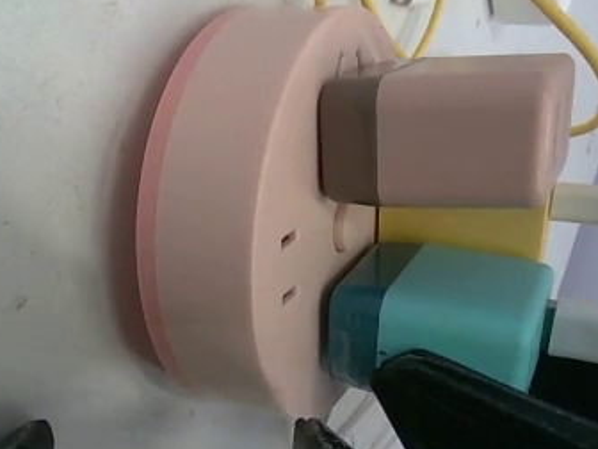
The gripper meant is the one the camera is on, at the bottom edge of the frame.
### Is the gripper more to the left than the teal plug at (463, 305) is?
Yep.

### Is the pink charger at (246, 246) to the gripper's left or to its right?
Right.

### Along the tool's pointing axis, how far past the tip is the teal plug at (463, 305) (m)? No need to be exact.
0.02 m.

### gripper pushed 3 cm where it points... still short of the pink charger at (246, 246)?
Nope.

